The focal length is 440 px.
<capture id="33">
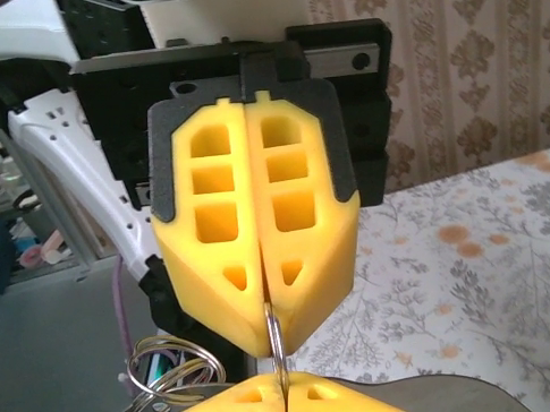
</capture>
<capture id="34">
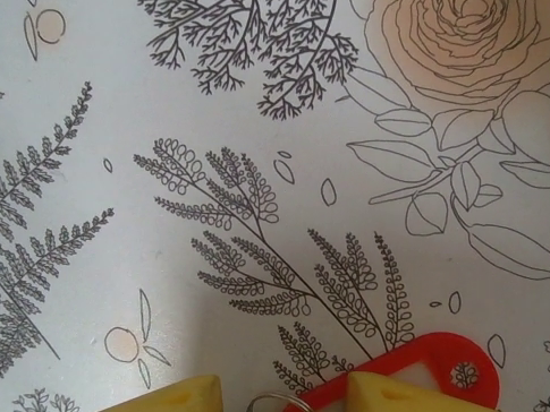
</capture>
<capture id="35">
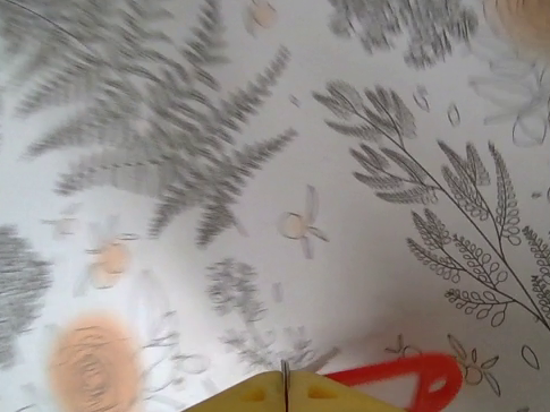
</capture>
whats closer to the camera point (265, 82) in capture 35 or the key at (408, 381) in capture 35 the key at (408, 381) in capture 35
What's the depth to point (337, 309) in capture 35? 13.3 cm
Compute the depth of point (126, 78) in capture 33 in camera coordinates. 13.6 cm
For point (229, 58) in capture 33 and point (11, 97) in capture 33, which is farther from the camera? point (11, 97) in capture 33
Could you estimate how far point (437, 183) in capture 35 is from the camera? 12.9 cm
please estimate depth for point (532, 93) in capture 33 71.5 cm
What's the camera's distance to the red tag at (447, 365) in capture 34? 9.0 cm
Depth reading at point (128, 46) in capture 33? 23.0 cm
